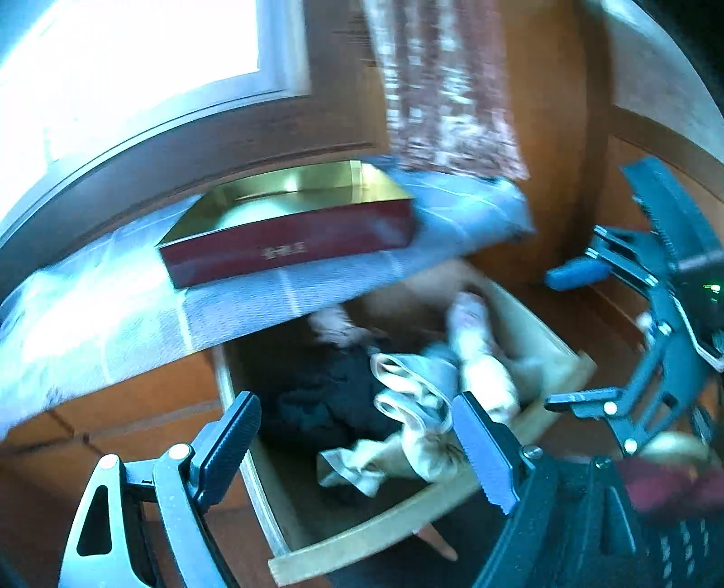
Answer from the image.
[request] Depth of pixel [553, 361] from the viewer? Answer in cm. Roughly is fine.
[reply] 24 cm
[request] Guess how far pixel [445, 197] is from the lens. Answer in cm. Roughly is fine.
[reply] 39 cm
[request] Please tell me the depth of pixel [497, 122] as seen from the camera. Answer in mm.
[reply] 435 mm
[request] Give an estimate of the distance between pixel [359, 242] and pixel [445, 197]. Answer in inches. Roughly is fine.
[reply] 8 in
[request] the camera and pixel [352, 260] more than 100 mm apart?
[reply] yes
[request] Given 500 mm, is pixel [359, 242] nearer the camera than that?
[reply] yes
